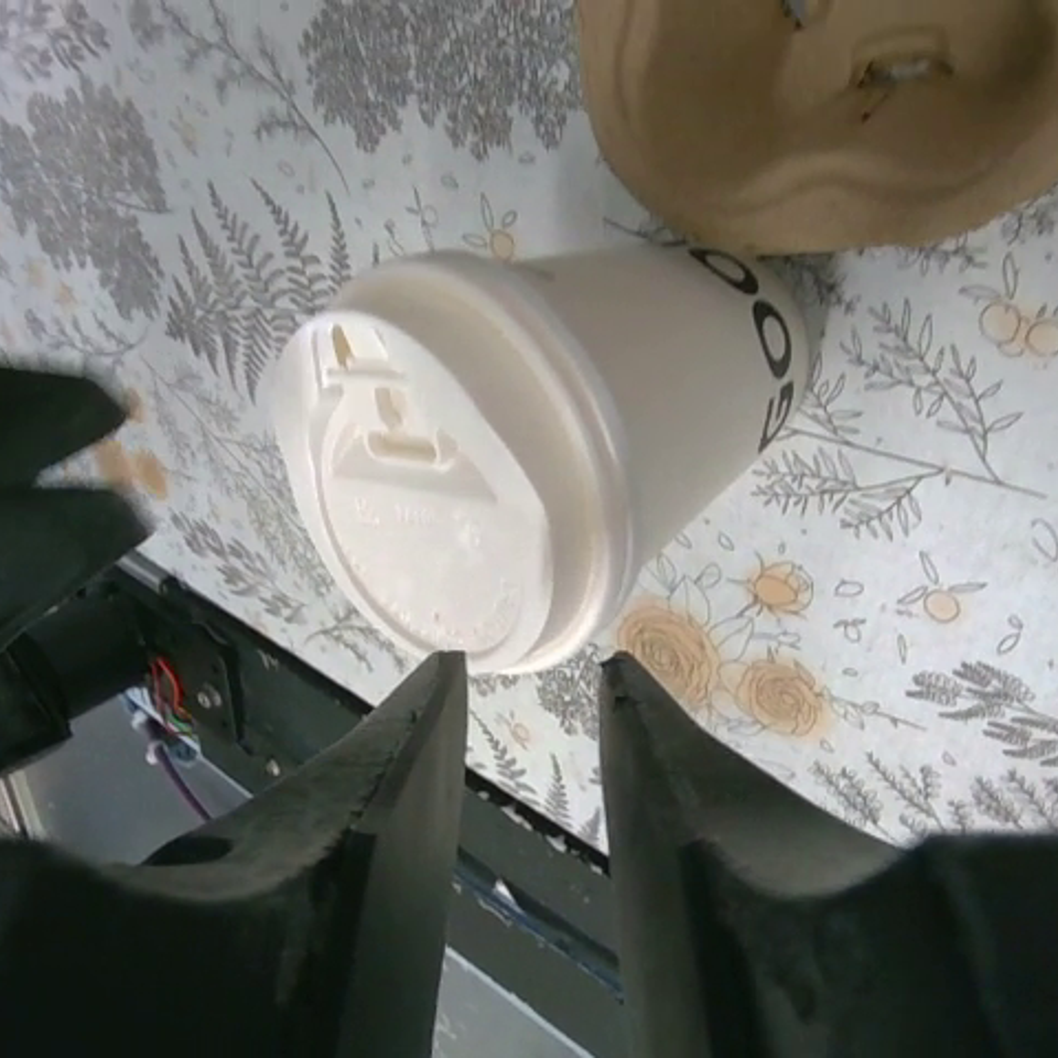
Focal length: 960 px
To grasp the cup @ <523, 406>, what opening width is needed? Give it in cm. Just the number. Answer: 7.5
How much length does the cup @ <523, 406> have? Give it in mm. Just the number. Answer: 106
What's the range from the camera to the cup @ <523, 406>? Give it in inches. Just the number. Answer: 6.3
